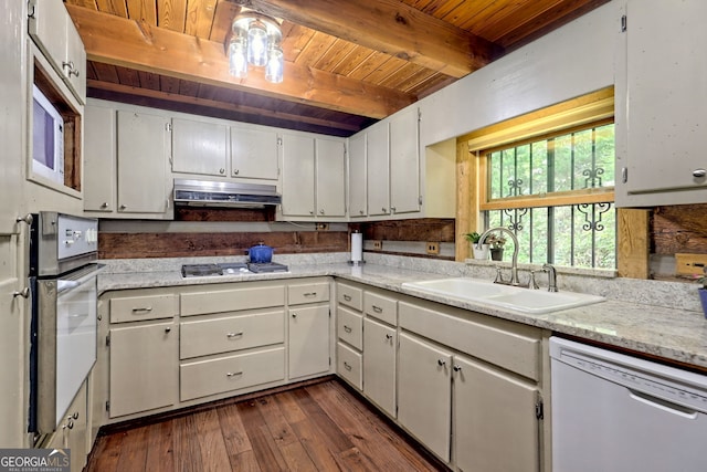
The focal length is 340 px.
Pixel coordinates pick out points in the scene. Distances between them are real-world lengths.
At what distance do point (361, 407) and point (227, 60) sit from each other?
2.49 m

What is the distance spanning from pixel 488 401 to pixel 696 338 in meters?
0.76

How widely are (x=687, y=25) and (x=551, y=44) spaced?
0.53 meters

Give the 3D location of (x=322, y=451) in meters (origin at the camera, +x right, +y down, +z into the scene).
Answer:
(-0.18, 1.22, 1.93)

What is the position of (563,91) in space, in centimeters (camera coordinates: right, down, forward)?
(98, -68, 159)

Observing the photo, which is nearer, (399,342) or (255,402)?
(399,342)

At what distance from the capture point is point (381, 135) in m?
2.86

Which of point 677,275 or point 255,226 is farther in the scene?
point 255,226

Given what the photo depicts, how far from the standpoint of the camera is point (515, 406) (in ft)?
4.50

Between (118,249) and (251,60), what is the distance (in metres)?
1.90

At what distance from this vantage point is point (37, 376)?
3.50ft

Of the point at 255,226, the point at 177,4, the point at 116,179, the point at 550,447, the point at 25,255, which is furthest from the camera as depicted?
the point at 255,226

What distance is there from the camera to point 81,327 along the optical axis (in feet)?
4.68

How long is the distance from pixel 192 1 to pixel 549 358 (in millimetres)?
2348

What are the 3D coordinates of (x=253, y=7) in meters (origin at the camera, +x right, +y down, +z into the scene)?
(-0.46, -1.04, 1.55)

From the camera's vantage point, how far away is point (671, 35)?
1221 millimetres

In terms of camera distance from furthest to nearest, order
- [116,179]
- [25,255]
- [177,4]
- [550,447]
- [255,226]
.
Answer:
[255,226]
[116,179]
[177,4]
[550,447]
[25,255]

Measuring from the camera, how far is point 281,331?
2602 mm

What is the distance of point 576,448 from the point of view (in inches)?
45.6

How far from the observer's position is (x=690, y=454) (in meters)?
0.91

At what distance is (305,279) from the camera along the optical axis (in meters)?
2.71

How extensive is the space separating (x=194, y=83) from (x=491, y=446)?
297cm

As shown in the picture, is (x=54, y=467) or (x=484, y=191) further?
(x=484, y=191)
